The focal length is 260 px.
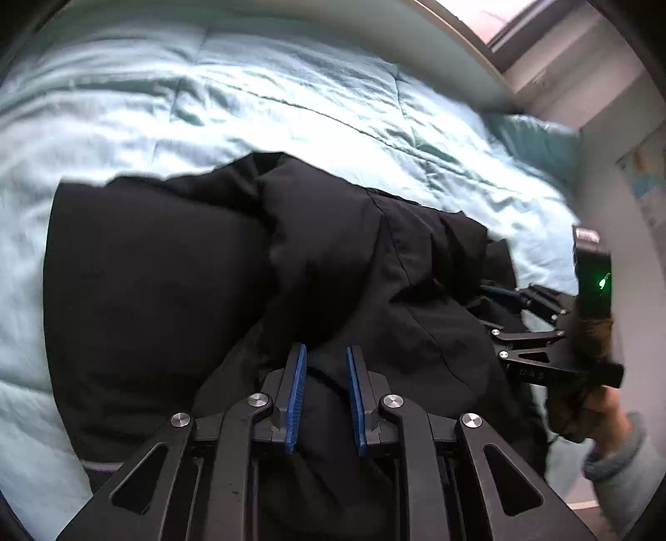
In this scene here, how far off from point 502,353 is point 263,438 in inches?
6.54

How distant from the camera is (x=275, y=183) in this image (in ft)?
0.452

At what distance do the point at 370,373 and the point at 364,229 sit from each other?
0.085 meters

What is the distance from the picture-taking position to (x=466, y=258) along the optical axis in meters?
0.197

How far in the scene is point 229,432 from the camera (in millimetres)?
60

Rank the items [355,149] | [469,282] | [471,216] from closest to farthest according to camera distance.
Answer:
[469,282] < [355,149] < [471,216]

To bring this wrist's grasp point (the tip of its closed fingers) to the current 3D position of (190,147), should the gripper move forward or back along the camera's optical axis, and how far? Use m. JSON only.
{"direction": "forward", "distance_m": 0.041}

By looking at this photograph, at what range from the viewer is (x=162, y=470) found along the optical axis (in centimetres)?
4.2

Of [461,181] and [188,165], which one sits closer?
[188,165]

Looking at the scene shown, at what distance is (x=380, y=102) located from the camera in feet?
1.184

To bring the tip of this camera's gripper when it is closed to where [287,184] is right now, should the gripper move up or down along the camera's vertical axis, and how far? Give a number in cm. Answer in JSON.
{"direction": "up", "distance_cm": 9.2}

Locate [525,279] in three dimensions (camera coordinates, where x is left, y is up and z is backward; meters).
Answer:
(-0.379, 0.006, -0.389)

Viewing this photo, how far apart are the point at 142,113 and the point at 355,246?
0.779 feet

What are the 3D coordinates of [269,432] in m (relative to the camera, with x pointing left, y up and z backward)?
(0.018, -0.045, -0.067)

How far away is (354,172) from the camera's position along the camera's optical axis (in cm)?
26.4

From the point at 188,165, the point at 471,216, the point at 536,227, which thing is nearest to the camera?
the point at 188,165

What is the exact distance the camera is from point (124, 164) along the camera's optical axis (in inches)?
5.35

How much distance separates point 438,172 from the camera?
36.7cm

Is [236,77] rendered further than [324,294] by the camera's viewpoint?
Yes

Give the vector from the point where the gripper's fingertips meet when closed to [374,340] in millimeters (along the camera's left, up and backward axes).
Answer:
(-25, 3, -7)

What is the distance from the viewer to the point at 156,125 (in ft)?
0.526

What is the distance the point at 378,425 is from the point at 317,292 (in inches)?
2.96

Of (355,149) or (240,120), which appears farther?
(355,149)

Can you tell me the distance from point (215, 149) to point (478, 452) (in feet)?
0.823

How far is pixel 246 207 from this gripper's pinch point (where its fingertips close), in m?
0.096

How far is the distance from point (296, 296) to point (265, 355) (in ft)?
0.115

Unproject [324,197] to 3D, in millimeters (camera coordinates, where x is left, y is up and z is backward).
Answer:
(3, 50, -144)
